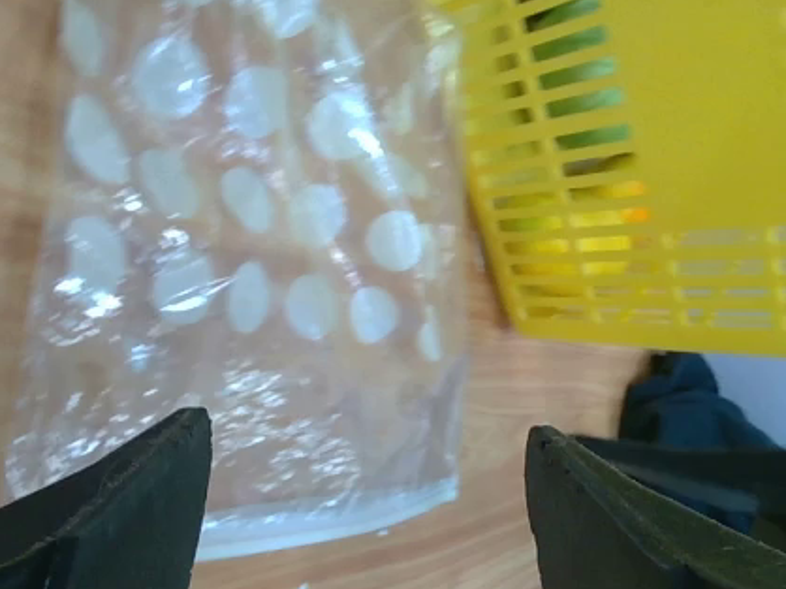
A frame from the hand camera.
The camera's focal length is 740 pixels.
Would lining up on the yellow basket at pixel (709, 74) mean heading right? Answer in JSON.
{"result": true}
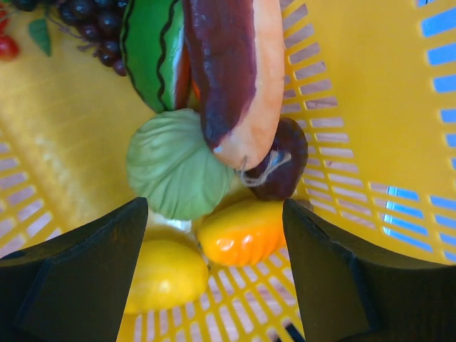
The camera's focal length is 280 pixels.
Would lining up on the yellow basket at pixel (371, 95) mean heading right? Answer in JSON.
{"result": true}
